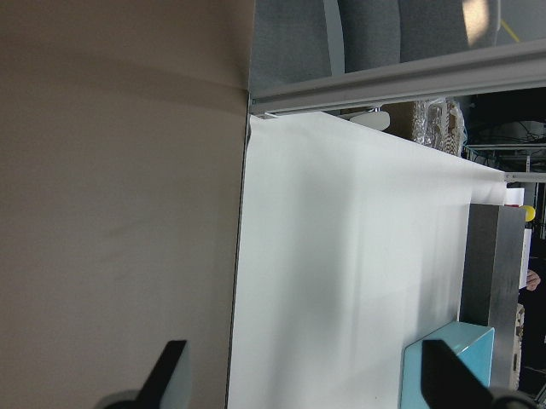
1. farther from camera: the spot at pixel (451,319) or the spot at pixel (9,159)?
The spot at pixel (451,319) is farther.
2. Compute the depth of the spot at pixel (44,76) in camera coordinates. (in cm)
Depth: 34.0cm.
3. Which is at a greater distance from the camera, the spot at pixel (212,255) or the spot at pixel (475,263)?
I'd go with the spot at pixel (475,263).
4. Where along the depth axis is the spot at pixel (96,240), counting from the camera in cm?
Roughly 36.8cm.
5. What depth would a depth sensor at the camera report for the spot at pixel (148,96) in cm?
Looks like 40.5cm.
6. dist the spot at pixel (475,263) to the spot at pixel (451,319) in cm?
I'd say 17.9cm.
7. I'm wondering how far the spot at pixel (212,255) is from the spot at pixel (148,96). (in cm)
Estimated: 18.7cm.
